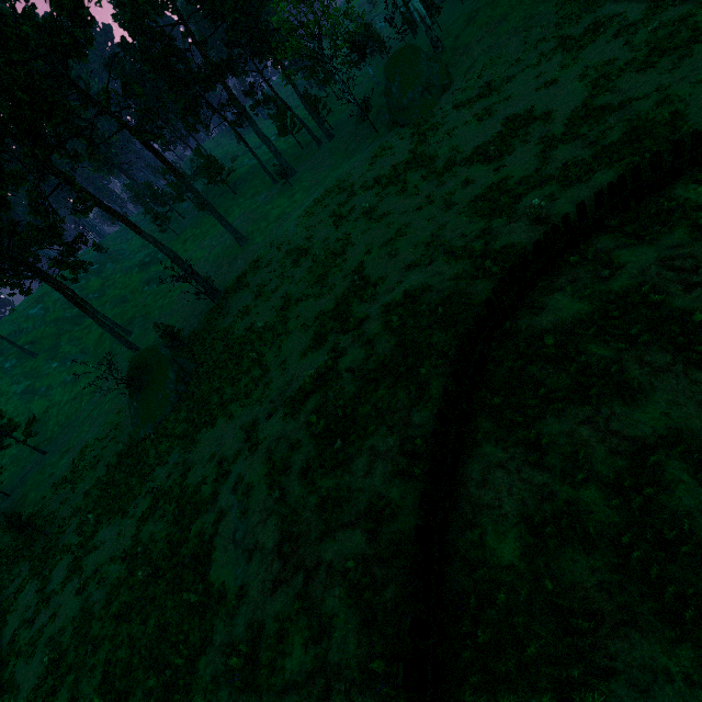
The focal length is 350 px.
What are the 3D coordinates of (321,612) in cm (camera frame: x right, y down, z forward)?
(-61, 546, 732)

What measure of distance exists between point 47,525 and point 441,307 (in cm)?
3226

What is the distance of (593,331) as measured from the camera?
8969 millimetres

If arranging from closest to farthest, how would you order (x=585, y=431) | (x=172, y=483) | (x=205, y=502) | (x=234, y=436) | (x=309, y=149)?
(x=585, y=431), (x=205, y=502), (x=234, y=436), (x=172, y=483), (x=309, y=149)

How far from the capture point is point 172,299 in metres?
47.3

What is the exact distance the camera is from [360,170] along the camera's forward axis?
109ft

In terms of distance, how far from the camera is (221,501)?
13867 millimetres

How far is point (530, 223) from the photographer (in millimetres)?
12836

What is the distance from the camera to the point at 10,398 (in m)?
49.5

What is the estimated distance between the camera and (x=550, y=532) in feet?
20.9

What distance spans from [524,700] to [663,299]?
9038 millimetres

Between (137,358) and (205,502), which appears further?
(137,358)

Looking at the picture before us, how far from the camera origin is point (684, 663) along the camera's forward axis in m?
5.16

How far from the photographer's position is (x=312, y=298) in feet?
72.6

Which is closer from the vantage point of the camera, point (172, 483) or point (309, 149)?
point (172, 483)

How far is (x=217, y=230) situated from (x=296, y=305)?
129ft

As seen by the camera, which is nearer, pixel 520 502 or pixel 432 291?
pixel 520 502

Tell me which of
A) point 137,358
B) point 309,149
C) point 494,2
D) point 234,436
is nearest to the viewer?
point 234,436

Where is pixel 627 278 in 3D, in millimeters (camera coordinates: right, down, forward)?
(7595, -2000, 9625)

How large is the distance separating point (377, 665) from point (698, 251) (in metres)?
12.4

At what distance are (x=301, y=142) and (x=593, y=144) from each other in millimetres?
56158

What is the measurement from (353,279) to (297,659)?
16926 millimetres

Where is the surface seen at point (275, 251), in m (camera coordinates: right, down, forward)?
(-7.26, -9.60, 33.94)
